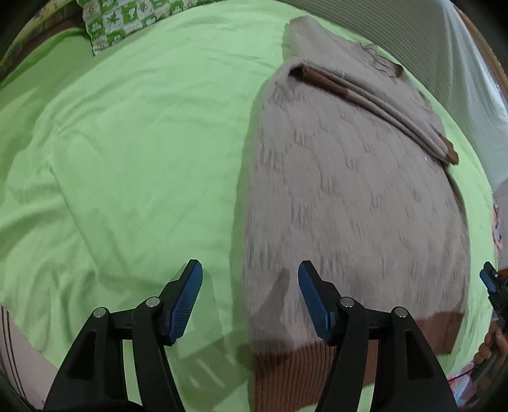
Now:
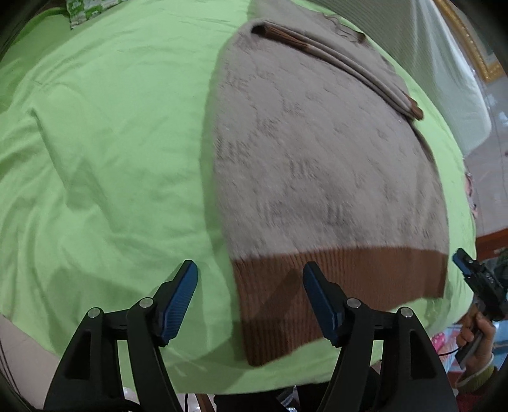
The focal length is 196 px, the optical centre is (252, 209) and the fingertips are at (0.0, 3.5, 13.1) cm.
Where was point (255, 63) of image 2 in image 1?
[292, 123]
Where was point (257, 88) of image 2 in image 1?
[294, 161]
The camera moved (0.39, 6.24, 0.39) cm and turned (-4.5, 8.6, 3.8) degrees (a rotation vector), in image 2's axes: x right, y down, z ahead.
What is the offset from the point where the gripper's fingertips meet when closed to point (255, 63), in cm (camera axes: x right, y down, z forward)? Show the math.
Match in image 1: (292, 123)
Lens distortion: too large to triangulate
Depth ≈ 18.7 cm
Right of the camera ≈ 0.3 cm
Down from the camera ≈ -17.4 cm
From the fingertips = (right, down, depth) - fingertips = (0.3, -17.4, 18.7) - (0.0, 3.5, 13.1) = (0.3, -20.9, 5.6) cm
Would closing now pinch that exact spot? no
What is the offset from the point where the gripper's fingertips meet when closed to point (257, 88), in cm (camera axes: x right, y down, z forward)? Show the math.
Match in image 1: (294, 161)
Lens distortion: too large to triangulate
Depth ≈ 17.5 cm
Right of the camera ≈ 0.5 cm
Down from the camera ≈ -12.5 cm
From the fingertips = (right, down, depth) - fingertips = (0.5, -12.5, 17.5) - (0.0, 3.5, 13.1) = (0.5, -16.0, 4.4) cm
Would closing now pinch that exact spot? no
